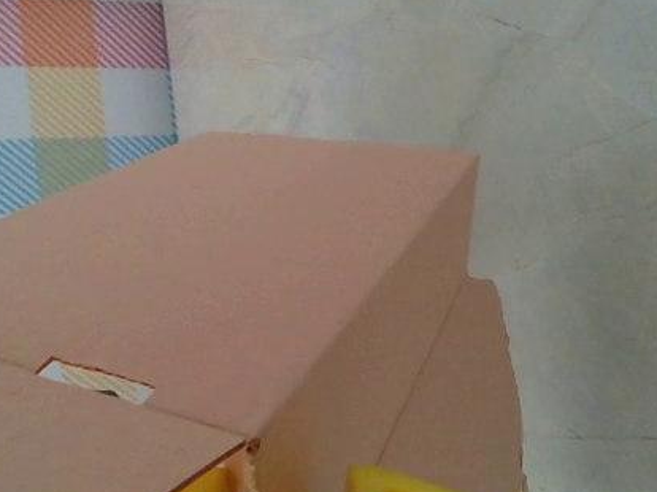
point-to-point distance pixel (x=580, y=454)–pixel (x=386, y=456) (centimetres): 19
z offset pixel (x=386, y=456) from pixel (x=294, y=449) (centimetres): 5
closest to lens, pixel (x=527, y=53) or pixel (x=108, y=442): pixel (x=108, y=442)
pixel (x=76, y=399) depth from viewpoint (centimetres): 8
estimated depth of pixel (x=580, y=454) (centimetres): 29
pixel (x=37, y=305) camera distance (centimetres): 11
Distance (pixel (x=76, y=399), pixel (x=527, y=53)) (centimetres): 27
